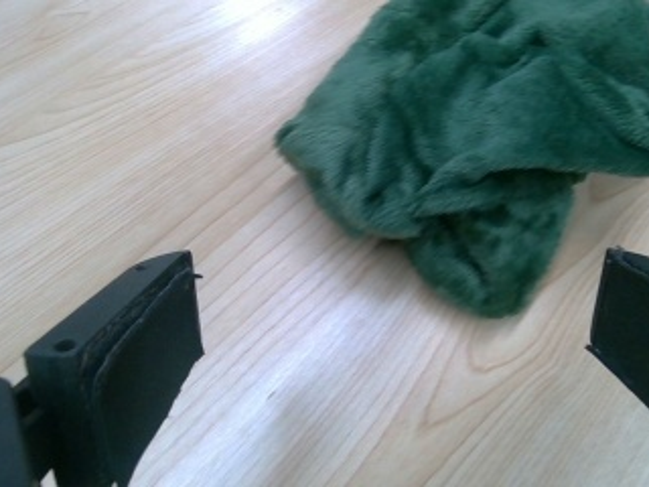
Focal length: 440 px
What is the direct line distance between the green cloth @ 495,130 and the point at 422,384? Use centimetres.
The distance is about 9.5 cm.

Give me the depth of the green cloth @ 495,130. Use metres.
0.149 m from the camera.

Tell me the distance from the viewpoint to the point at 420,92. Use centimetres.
Estimated at 16.4 cm.

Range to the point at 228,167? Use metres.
It's roughly 0.210 m from the lens.

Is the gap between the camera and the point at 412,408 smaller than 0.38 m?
yes

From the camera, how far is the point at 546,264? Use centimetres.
Somewhere near 15.6 cm.

